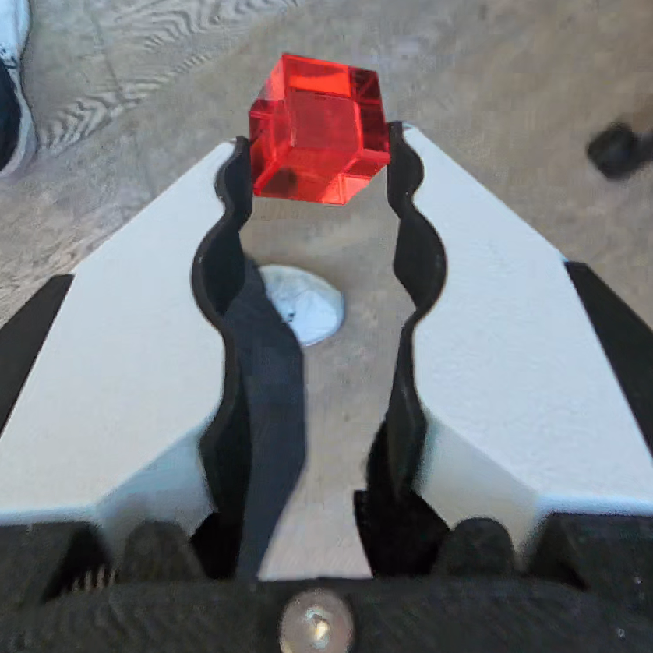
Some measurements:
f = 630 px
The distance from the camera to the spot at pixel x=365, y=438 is 1.023 m.
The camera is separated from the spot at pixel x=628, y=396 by 0.078 m.
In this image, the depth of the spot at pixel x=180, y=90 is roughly 0.758 m.
